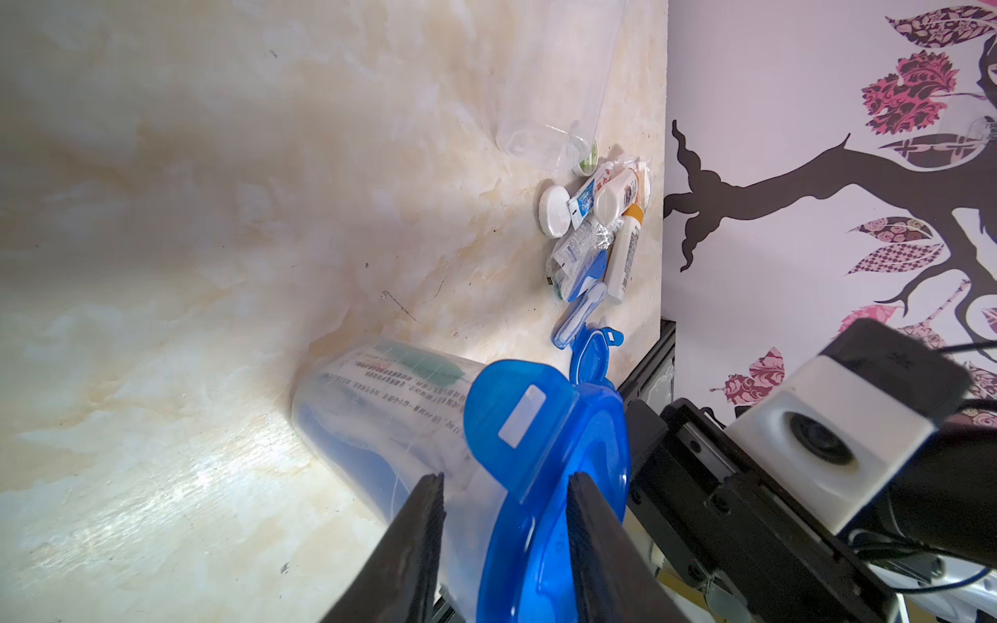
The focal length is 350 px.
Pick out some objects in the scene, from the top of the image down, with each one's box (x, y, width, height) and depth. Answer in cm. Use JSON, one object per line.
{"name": "white plastic bottle", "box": [593, 167, 46, 60], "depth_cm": 34.5}
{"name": "white round cap", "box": [538, 185, 33, 53], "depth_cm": 32.3}
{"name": "white round cap", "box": [592, 187, 33, 40], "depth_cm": 35.0}
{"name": "clear plastic packet", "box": [546, 214, 66, 86], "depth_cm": 35.0}

